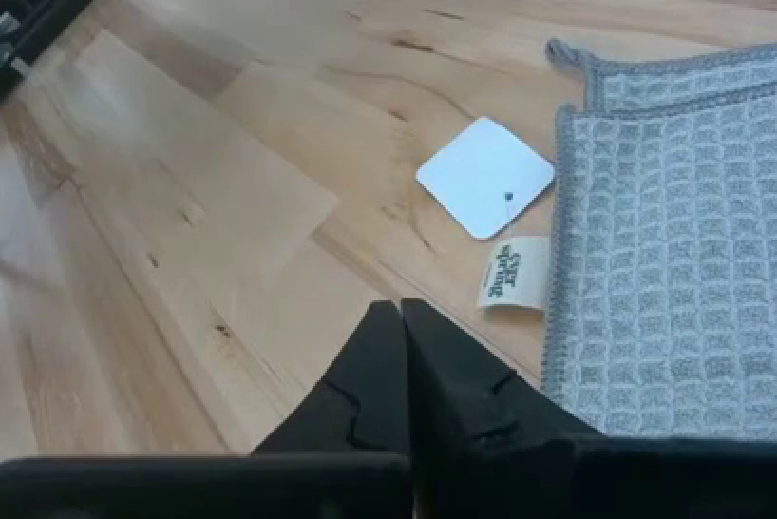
- Which is the smaller object in reality, the white card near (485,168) or the small white tag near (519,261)?
- the small white tag
- To place the white card at the small white tag, would a person move it down or up in the picture?
- down
